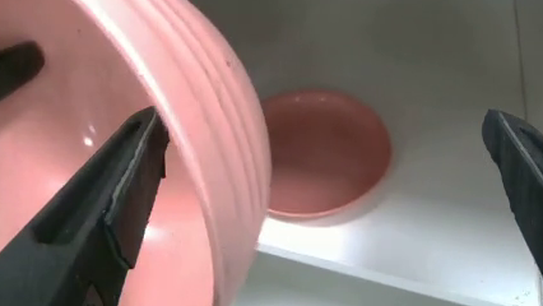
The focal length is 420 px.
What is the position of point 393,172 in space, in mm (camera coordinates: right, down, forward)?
(123, 20, 410)

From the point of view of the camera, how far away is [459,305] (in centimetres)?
31.2

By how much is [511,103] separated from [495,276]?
22.1cm

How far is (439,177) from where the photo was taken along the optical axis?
398mm

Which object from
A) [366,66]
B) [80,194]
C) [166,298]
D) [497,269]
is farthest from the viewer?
[366,66]

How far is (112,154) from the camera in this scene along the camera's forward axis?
4.03 inches

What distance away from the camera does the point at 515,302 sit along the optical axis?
12.15 inches

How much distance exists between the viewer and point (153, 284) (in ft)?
0.580

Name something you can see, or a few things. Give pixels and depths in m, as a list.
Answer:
- small red dish (319, 154): 0.420 m
- cabinet shelf (427, 246): 0.350 m

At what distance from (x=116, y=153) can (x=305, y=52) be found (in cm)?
49.6

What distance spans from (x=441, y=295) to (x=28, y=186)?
286mm

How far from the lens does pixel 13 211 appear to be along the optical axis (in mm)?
191

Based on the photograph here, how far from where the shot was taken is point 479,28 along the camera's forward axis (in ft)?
1.830

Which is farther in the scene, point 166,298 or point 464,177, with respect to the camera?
point 464,177

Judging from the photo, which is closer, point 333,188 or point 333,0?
point 333,188

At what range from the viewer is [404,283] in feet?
1.077

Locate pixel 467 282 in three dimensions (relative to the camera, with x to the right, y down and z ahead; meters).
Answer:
(0.156, 0.103, 0.325)

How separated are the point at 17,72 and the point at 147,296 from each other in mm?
108
